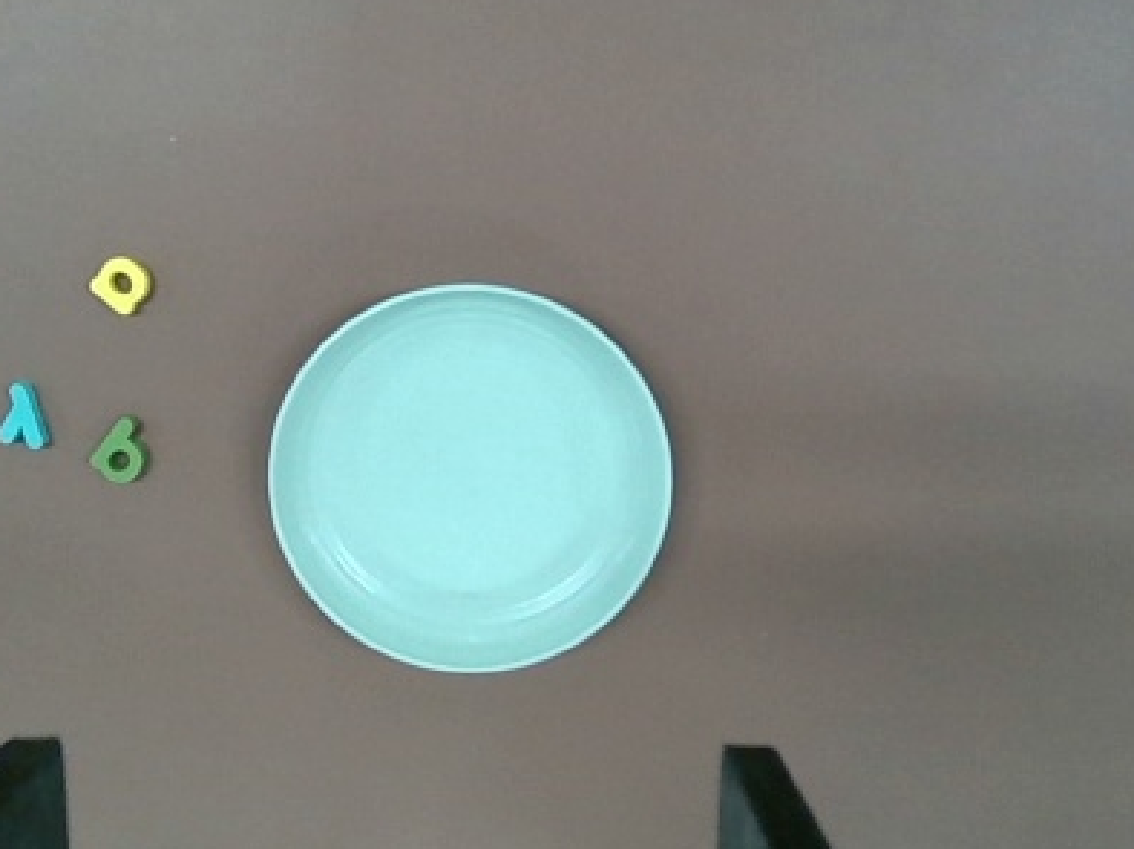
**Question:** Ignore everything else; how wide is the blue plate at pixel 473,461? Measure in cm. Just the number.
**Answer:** 19.8

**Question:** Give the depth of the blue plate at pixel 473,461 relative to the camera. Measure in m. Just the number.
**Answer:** 0.567

